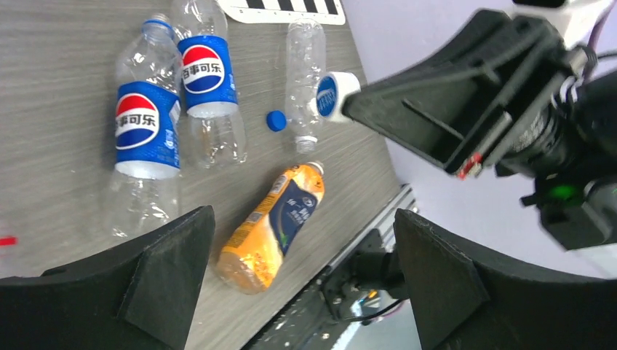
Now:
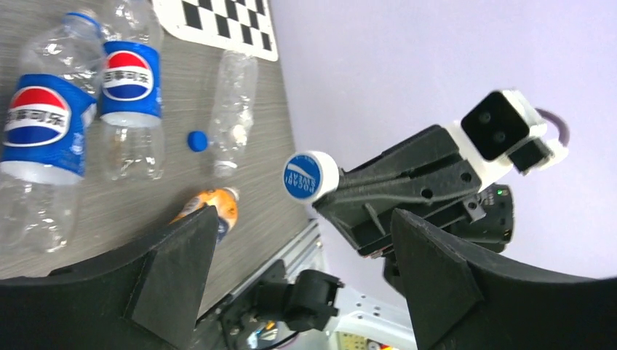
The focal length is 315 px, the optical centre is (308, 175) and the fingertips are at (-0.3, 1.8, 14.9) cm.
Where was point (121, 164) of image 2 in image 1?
[210, 153]
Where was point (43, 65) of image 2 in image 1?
[133, 74]
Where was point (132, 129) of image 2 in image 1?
[213, 118]
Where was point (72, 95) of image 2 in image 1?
[158, 96]
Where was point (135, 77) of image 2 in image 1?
[208, 68]
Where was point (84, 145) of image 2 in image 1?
[175, 139]
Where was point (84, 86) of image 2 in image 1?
[167, 86]
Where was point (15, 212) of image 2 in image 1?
[134, 205]
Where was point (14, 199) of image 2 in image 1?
[132, 194]
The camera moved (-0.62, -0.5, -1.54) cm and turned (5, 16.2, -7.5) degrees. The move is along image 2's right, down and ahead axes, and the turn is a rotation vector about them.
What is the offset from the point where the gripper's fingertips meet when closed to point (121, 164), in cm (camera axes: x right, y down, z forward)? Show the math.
Match in image 1: (210, 153)
Lens distortion: small, but there's too little parallax to triangulate reliably
Estimated depth: about 32.1 cm
Right of the camera: about -19.3 cm
Down from the camera: about -1.2 cm
Offset = (right, down, depth) - fingertips = (-19.3, -1.2, 32.1) - (-0.3, 1.8, 14.9) = (-19.0, -3.0, 17.2) cm
Between the fingers? no
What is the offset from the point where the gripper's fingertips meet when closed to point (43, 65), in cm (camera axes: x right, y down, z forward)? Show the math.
Match in image 1: (133, 74)
Lens distortion: small
Without the rotation = (133, 74) rotated by (-5, -16.2, 7.5) degrees = (17, 52)
Disparity in x = 17 - 43 = -26 px
Pixels from centre = 17 - 308 = -291 px
Depth = (focal length * move right - pixels from centre * move ahead) / disparity = (315 * (-0.62) - (-291) * (-1.54)) / (-26) = (-195.3 - 448.14) / (-26) = -643.44 / (-26) = 24.7 cm
Right of the camera: about -21.1 cm
Down from the camera: about -8.8 cm
Offset = (right, down, depth) - fingertips = (-21.1, -8.8, 24.7) - (-0.3, 1.8, 14.9) = (-20.8, -10.6, 9.8) cm
Between the fingers? no
